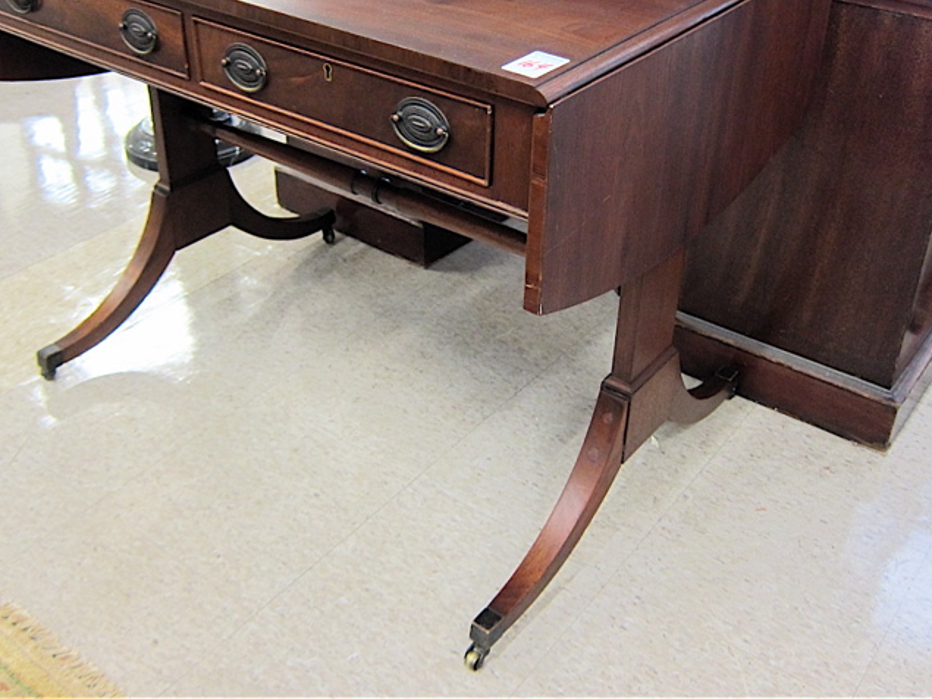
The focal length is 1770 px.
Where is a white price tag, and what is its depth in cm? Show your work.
Location: (534, 65)
Opposite edges: (502, 68), (568, 60)
Span in pixels = √((568 − 502)² + (68 − 60)²) = 66 px
Actual span ≈ 5.8 cm
Depth = focal length × actual span / span in pixels = 1770 × 5.8 / 66 = 155.5 cm
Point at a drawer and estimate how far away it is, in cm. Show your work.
Location: (347, 104)
Opposite edges: (197, 46), (490, 154)
Span in pixels = √((490 − 197)² + (154 − 46)²) = 312 px
Actual span ≈ 29.8 cm
Depth = focal length × actual span / span in pixels = 1770 × 29.8 / 312 = 169.1 cm
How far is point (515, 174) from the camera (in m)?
1.581
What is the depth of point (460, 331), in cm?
239.4
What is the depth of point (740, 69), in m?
1.716
